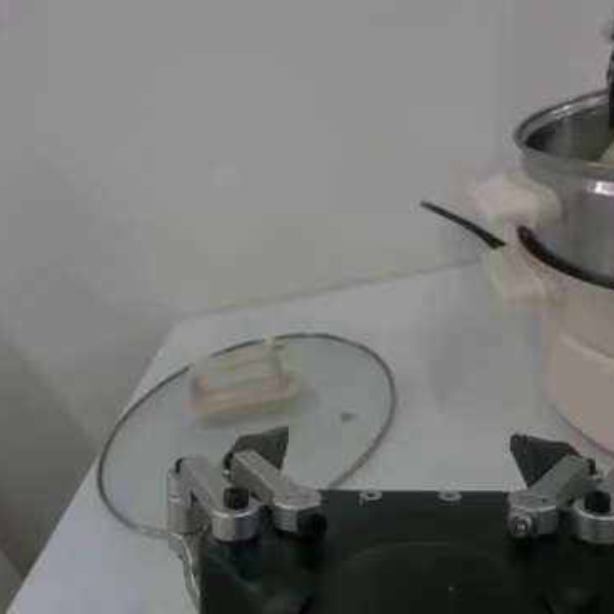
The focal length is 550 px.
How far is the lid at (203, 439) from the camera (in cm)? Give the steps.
True span ≈ 27.6 cm
Opposite edges: (99, 470), (392, 383)
Apparent span = √((392 - 99)² + (470 - 383)²) = 306 px
Depth = focal length × true span / apparent span = 550 × 27.6 / 306 = 49.6 cm
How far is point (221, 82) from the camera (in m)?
0.613
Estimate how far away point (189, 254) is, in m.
0.703
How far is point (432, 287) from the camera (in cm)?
68.5
